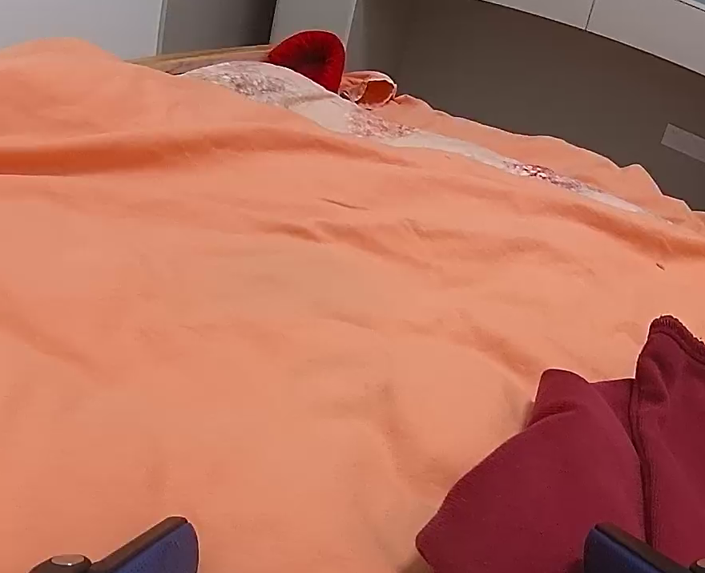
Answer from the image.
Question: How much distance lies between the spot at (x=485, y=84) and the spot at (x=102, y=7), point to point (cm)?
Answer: Best guess: 138.0 centimetres.

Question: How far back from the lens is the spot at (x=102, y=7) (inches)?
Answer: Depth: 59.5 inches.

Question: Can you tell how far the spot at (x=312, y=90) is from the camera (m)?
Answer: About 0.912 metres.

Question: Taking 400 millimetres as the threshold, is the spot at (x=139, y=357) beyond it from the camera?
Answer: no

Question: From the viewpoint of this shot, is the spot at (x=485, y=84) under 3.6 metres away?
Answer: yes

